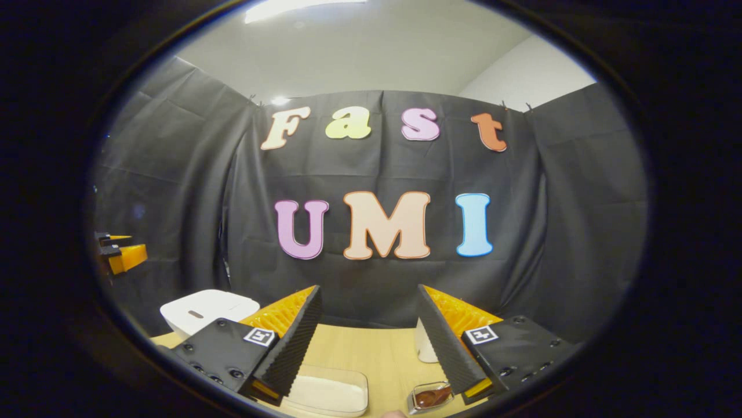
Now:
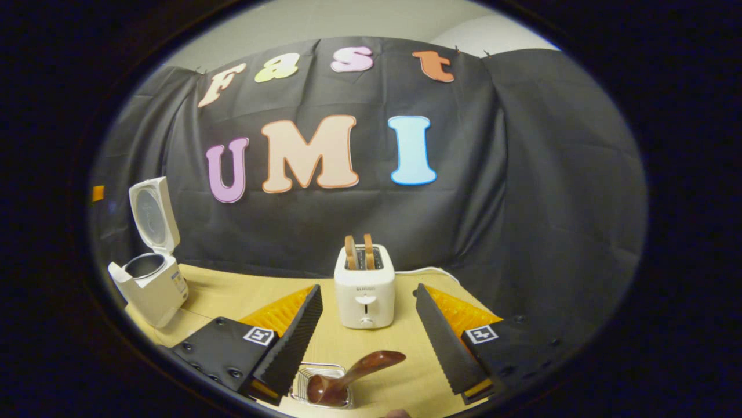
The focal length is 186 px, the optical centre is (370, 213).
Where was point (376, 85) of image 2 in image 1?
[444, 158]
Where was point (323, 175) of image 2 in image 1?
[400, 247]
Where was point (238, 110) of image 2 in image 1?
[313, 167]
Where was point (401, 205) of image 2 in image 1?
[462, 272]
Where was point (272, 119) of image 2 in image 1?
[354, 188]
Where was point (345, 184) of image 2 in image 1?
[418, 256]
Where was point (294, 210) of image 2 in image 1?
[369, 274]
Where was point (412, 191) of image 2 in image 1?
[472, 261]
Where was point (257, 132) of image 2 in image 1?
[338, 198]
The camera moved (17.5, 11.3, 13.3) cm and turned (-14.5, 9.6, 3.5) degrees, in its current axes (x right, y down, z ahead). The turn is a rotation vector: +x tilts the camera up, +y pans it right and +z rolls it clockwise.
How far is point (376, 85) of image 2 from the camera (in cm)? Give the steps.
Same point in image 1: (444, 158)
Lens distortion: too large to triangulate
Depth ≈ 62.8 cm
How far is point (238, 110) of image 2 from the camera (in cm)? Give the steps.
Same point in image 1: (313, 167)
Lens distortion: too large to triangulate
Depth ≈ 55.4 cm
